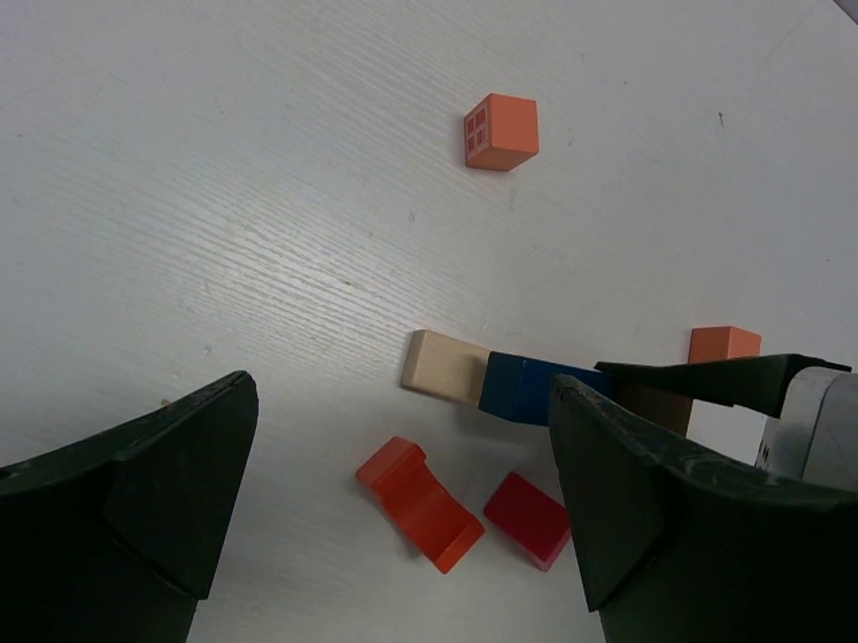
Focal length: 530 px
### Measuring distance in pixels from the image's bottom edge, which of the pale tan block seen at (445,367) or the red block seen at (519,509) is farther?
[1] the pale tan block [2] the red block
1

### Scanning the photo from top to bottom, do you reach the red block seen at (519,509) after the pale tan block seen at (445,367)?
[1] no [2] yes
2

